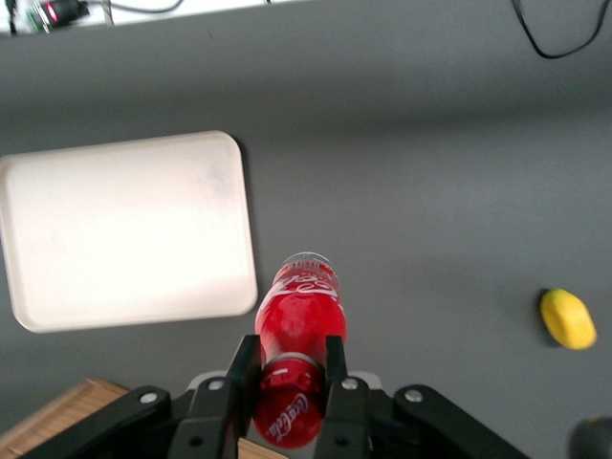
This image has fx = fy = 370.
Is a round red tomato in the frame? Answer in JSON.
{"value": false}
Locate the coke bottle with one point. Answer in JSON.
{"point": [295, 357]}
